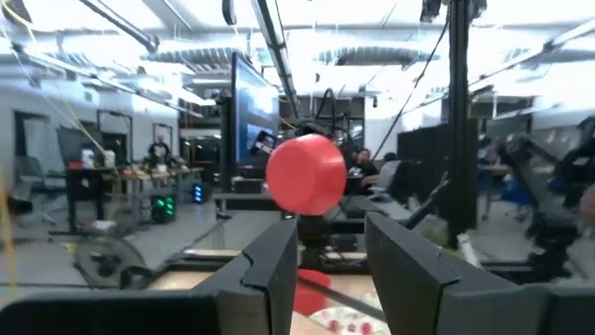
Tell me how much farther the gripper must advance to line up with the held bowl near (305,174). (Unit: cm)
31.1 centimeters

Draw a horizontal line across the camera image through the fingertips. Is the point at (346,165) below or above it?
Above

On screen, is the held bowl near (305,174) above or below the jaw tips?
Above

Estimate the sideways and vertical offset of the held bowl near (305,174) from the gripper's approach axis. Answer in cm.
Left by 0.3 centimeters / down by 9.8 centimeters

